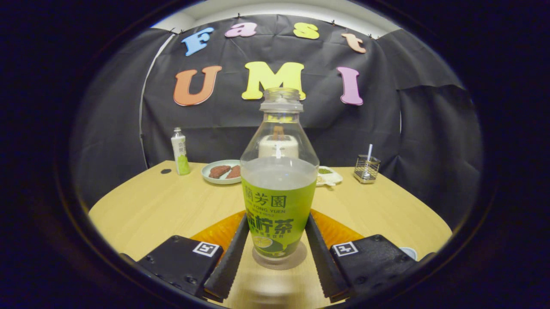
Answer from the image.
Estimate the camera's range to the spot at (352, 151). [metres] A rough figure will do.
Depth: 0.79 metres.
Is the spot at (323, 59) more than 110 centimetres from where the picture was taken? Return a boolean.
False
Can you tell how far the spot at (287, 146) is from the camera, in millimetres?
I'd estimate 96 millimetres.
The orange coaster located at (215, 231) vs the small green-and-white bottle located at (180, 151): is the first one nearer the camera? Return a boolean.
True
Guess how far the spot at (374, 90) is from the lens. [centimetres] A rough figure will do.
Roughly 68 centimetres.
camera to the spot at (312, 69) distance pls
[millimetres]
Roughly 644 millimetres from the viewpoint.
